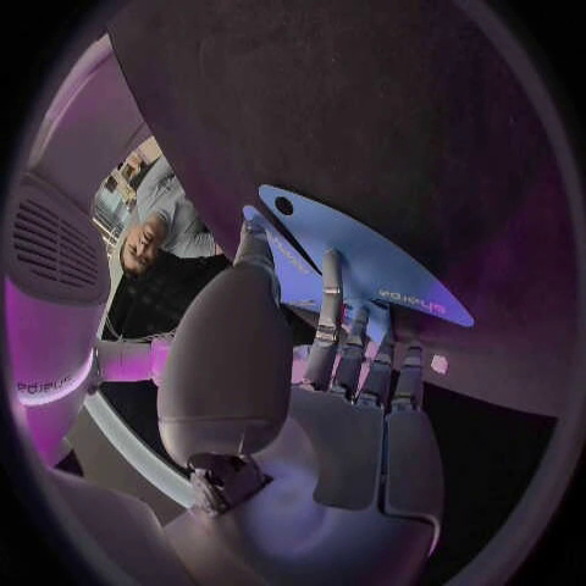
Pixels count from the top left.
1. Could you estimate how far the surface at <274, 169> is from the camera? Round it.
About 10 cm
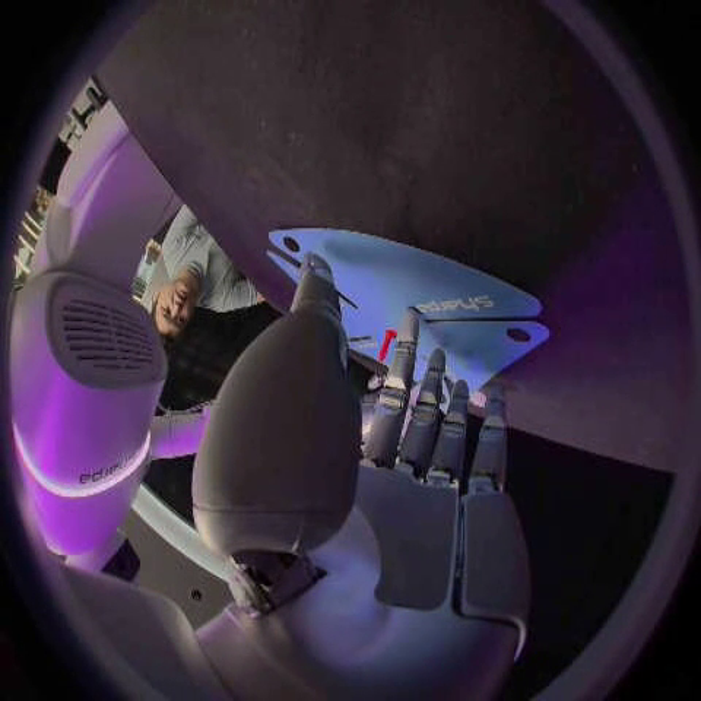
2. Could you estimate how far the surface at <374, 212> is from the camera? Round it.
About 9 cm
